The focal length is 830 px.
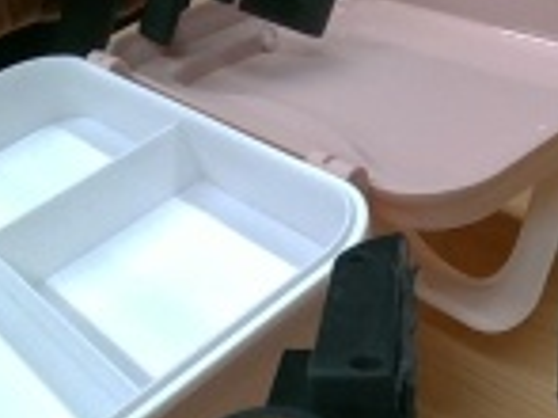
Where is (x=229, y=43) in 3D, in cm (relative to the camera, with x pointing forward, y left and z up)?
(41.0, 2.2, 7.9)

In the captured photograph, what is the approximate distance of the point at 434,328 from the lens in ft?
1.173

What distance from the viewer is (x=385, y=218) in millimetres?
261

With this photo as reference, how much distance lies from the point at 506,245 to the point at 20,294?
22.5 centimetres

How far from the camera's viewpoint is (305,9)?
1.236 ft

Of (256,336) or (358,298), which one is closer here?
(358,298)

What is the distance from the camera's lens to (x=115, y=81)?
33.3 cm

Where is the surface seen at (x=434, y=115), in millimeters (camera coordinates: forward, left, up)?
(329, -63, 38)

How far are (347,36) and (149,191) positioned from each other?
6.31 inches

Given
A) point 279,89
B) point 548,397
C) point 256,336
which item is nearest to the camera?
point 256,336

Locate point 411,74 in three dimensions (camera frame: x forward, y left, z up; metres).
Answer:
(0.367, -0.060, 0.060)

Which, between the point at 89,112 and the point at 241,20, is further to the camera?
the point at 241,20

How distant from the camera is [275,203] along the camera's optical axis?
26.3cm

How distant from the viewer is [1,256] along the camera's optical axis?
27.4cm

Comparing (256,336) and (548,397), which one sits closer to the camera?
(256,336)

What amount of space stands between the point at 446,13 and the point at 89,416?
0.272m

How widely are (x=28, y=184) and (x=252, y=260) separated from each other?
121 mm

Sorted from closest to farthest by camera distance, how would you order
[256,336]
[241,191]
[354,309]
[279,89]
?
[354,309]
[256,336]
[241,191]
[279,89]

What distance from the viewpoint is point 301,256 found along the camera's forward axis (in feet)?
0.818

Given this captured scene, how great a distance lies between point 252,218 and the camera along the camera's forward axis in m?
0.275

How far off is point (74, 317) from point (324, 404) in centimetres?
20.6

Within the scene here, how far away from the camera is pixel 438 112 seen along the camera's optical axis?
333 millimetres

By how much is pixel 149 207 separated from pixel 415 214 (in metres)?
0.097
